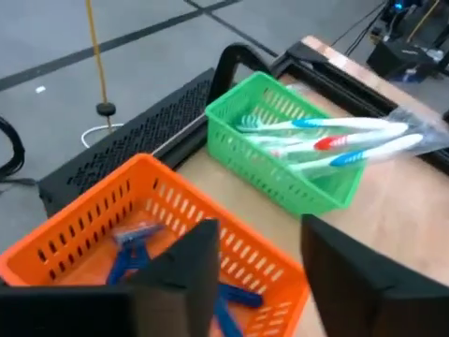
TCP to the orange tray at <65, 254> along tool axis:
6 centimetres
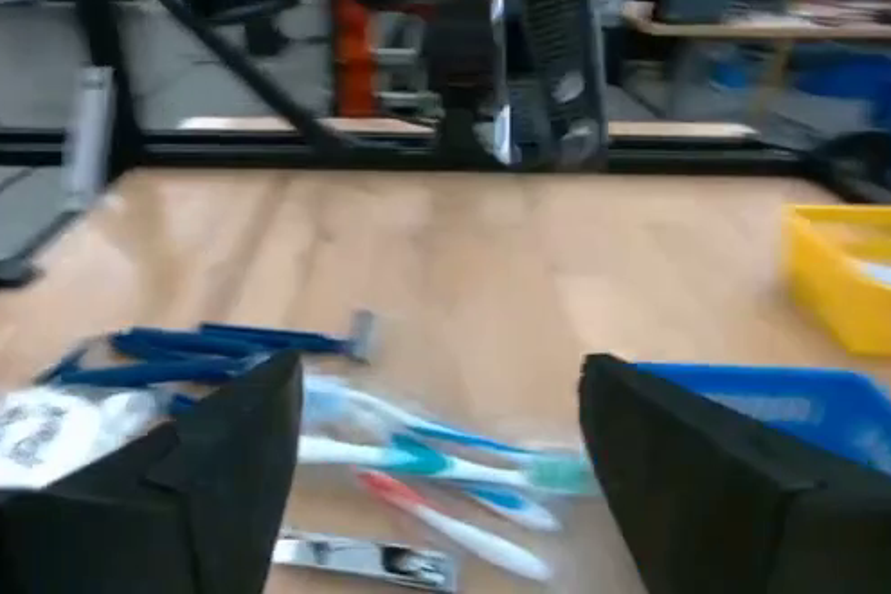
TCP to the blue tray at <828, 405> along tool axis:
13 centimetres
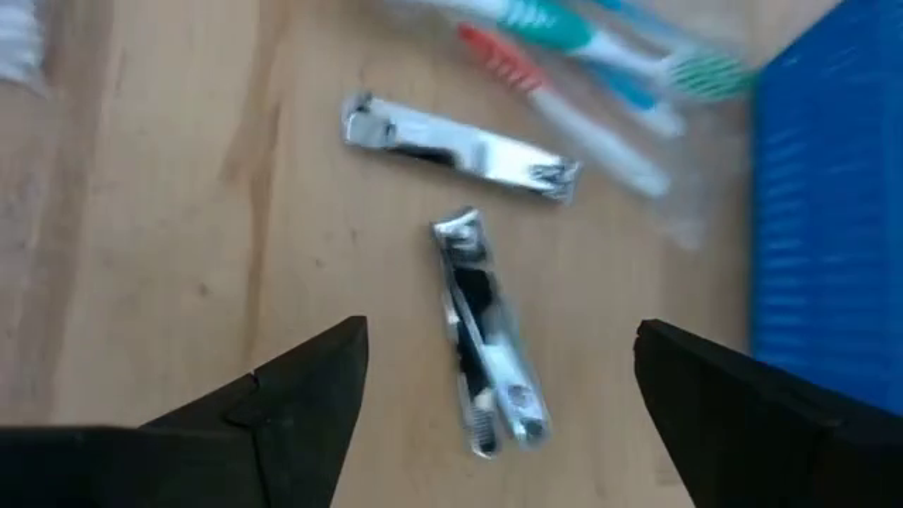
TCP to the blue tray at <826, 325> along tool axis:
3 centimetres
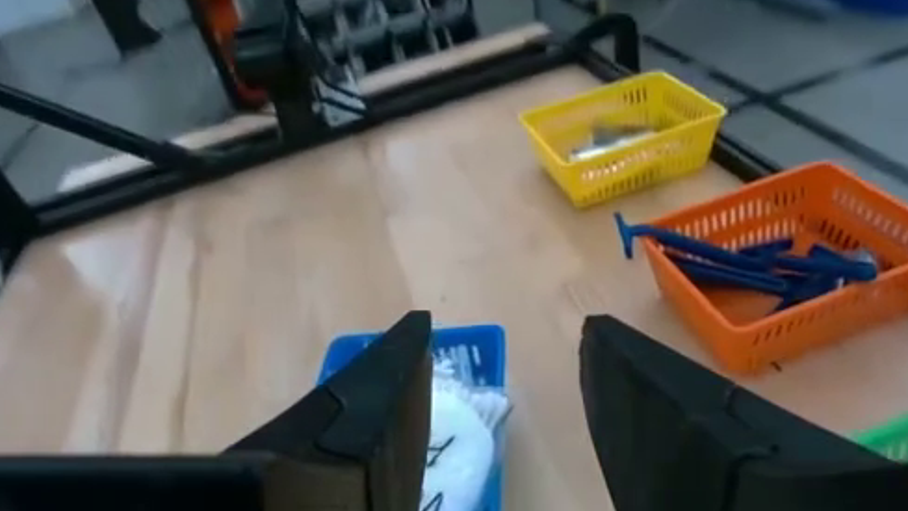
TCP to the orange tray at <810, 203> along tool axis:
31 centimetres
